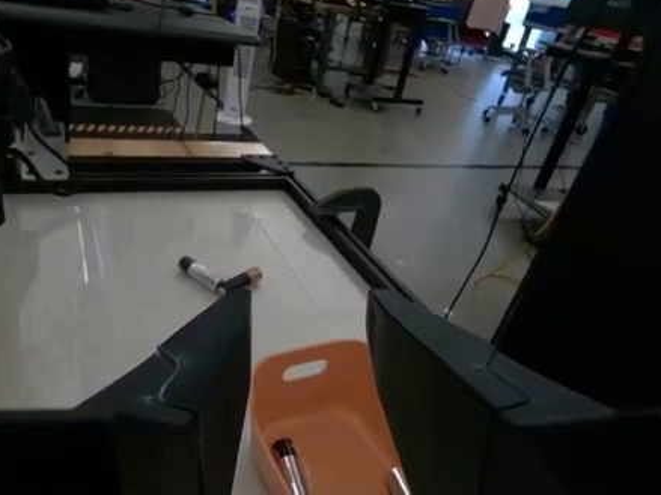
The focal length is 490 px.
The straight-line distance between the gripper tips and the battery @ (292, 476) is 22.0cm.
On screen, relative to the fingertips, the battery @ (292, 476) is lower.
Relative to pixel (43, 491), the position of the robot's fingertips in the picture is higher.
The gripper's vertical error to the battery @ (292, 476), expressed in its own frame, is 18.3cm down.
